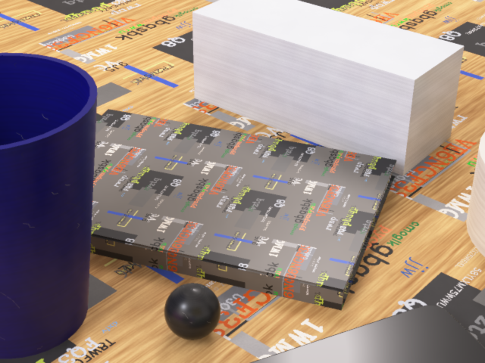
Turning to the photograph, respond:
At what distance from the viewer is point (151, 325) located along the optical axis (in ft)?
1.36

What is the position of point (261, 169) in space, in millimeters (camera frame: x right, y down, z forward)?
(11, -7, 514)

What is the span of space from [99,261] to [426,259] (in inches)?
6.68

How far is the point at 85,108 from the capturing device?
35.5cm

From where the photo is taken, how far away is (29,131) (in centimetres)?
41.3

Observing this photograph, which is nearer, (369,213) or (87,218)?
(87,218)

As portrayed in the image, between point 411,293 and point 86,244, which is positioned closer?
point 86,244

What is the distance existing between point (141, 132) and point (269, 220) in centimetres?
12.3

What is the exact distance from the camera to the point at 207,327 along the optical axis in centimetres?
39.6

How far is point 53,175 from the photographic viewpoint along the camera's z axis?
0.35 m

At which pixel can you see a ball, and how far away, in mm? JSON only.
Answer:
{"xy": [192, 311], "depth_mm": 392}

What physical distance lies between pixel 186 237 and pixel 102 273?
0.05 metres

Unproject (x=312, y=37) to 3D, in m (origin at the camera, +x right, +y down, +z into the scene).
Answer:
(0.044, -0.090, 0.549)

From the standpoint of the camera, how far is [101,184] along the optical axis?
49.8 cm

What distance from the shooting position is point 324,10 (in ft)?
1.93

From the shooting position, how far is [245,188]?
1.625ft

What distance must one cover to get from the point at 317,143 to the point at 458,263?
5.53 inches

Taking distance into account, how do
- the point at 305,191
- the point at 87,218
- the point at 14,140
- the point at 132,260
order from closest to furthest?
the point at 87,218 < the point at 14,140 < the point at 132,260 < the point at 305,191
